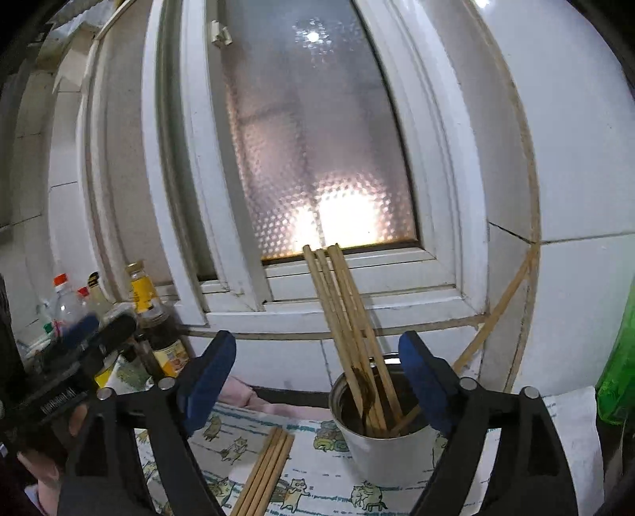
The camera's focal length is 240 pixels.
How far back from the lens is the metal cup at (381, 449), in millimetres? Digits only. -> 122
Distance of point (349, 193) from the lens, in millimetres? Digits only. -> 328
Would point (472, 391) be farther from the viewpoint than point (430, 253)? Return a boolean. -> false
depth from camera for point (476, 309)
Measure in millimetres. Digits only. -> 242
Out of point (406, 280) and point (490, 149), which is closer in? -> point (490, 149)
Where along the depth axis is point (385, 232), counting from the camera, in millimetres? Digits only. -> 332
